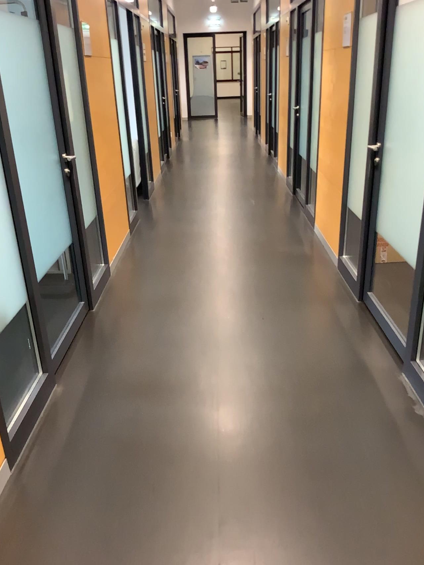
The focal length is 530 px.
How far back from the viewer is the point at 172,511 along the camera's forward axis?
1895 millimetres

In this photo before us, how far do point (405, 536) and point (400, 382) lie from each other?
0.96 metres

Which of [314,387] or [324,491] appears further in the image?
[314,387]

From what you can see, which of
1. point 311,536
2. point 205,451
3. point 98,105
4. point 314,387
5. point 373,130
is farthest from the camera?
point 98,105

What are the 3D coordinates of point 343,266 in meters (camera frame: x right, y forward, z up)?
(1.01, 4.00, 0.12)

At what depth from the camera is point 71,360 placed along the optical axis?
2.96m

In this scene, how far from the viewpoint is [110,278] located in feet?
13.5

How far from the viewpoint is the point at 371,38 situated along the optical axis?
3.40 meters

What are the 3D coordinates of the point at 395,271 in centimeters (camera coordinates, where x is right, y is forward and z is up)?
(140, 398, 9)

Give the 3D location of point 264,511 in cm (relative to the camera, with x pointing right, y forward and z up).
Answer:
(19, 188, -82)

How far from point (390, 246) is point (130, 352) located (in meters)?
2.39

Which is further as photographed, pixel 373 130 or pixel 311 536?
pixel 373 130

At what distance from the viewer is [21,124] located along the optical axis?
2499 millimetres

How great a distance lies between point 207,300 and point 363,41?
6.53ft

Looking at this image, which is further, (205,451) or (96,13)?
(96,13)

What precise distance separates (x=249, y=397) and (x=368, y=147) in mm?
2011

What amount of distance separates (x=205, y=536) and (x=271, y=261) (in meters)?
2.78

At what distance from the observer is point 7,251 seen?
2245 mm

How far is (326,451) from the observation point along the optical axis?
2159 millimetres

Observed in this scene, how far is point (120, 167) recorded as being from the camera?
15.7 feet

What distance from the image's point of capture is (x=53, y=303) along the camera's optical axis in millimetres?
3273

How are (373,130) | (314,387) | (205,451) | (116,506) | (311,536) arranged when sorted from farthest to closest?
(373,130), (314,387), (205,451), (116,506), (311,536)

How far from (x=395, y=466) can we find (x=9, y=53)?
2.34 meters
